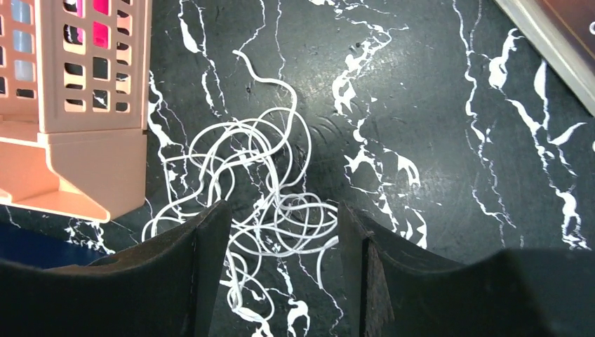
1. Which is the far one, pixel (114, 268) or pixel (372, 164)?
pixel (372, 164)
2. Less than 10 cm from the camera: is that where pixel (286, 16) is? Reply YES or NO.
NO.
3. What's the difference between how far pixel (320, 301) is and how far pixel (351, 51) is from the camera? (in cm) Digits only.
4
